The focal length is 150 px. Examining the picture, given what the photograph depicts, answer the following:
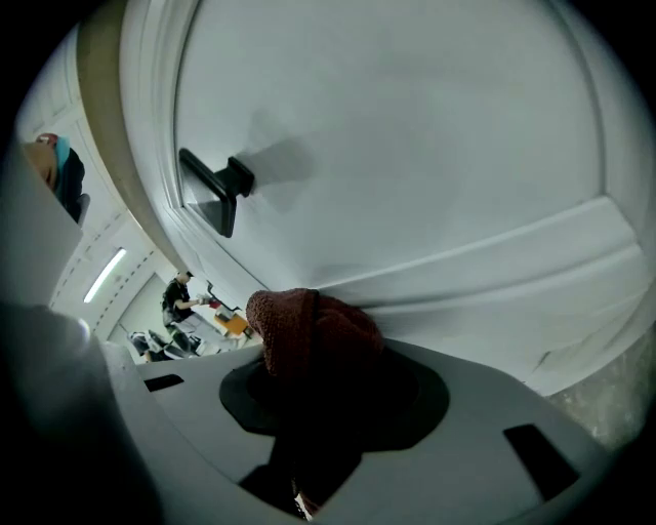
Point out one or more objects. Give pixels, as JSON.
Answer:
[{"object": "black handle", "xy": [212, 189]}, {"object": "cloth", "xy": [306, 333]}, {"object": "cabinet panel", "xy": [410, 123]}]

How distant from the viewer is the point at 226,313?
1.615m

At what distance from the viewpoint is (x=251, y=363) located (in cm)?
6.4

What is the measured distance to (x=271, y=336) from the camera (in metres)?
0.067
